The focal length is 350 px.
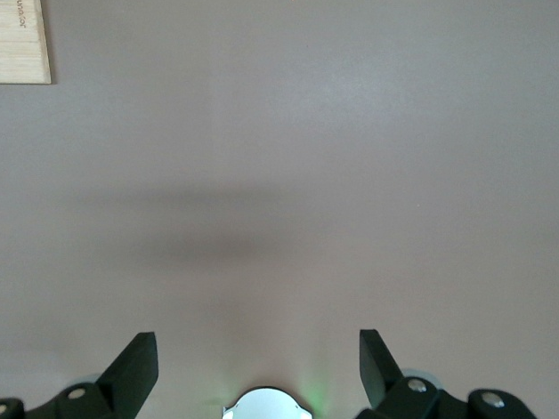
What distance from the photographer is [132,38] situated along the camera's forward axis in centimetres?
57.6

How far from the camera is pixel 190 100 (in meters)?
0.594

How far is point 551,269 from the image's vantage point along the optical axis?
63.3 cm

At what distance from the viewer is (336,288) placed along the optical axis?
65.7 centimetres

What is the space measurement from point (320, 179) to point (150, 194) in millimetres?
310

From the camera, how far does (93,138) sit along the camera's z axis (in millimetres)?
612

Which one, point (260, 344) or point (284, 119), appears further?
point (260, 344)

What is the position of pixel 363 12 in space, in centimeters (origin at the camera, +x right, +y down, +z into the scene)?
(13.6, -32.0, 55.6)

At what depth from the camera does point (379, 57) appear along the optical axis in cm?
56.9

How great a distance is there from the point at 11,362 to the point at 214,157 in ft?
2.009

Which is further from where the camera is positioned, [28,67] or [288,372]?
[288,372]

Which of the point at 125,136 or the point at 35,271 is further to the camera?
the point at 35,271

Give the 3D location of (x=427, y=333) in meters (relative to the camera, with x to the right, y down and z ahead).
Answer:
(0.291, 0.243, 0.669)

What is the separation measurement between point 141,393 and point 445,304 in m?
0.652

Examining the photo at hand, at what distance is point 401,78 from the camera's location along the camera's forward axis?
57.4cm

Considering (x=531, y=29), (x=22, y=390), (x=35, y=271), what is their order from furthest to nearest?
(x=22, y=390) → (x=35, y=271) → (x=531, y=29)

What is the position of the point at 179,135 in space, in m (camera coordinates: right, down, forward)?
(-0.176, -0.130, 0.607)

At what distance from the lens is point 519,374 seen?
2.234ft

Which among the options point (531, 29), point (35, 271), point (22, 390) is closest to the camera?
point (531, 29)

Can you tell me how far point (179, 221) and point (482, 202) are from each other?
1.813ft

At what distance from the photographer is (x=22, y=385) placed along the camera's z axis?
2.380ft

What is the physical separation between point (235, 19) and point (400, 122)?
0.325m

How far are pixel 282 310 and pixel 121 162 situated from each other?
0.407m
